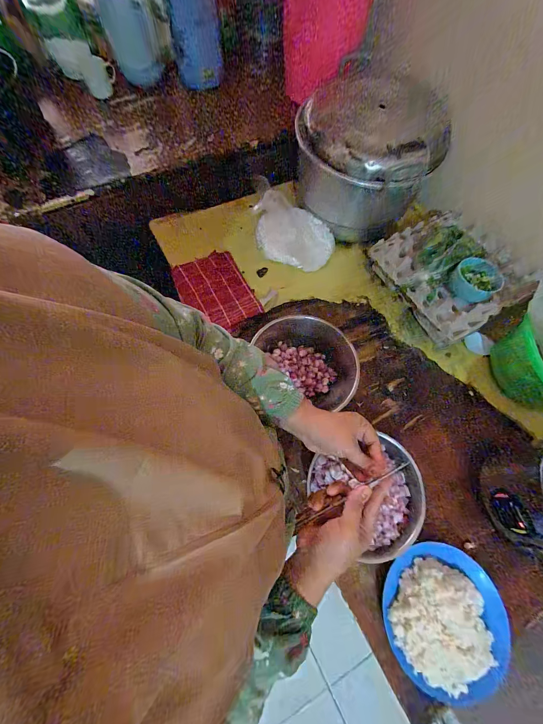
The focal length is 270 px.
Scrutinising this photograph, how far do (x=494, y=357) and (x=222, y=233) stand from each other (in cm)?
77.9

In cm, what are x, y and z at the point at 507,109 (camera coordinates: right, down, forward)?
(50.3, -53.8, 57.7)

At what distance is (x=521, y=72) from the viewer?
0.521 m

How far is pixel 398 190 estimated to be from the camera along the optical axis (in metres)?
0.677

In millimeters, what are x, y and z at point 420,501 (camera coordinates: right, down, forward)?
(289, 270, 523)

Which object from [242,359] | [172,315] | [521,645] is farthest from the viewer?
[521,645]

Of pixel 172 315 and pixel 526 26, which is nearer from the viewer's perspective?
pixel 172 315

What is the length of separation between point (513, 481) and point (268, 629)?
51.9 centimetres

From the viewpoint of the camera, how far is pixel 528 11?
0.441 metres

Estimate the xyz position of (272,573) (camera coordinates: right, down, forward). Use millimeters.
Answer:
(1, 231, 295)

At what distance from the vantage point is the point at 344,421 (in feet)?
1.239

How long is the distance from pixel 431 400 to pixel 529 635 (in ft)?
2.213

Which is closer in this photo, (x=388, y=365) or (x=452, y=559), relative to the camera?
(x=452, y=559)

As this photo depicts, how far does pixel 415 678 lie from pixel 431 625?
80 mm

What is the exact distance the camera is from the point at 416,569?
19.48 inches

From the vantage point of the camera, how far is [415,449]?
0.600 metres

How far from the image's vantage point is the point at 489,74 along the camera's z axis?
516 millimetres

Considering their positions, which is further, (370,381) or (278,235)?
(278,235)

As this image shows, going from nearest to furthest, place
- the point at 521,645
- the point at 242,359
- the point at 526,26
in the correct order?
the point at 242,359
the point at 526,26
the point at 521,645

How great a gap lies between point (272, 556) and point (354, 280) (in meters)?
0.734

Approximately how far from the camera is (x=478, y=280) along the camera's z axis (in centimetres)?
61.6

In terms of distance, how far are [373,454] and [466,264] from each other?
522mm

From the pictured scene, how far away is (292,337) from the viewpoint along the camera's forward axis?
2.112ft
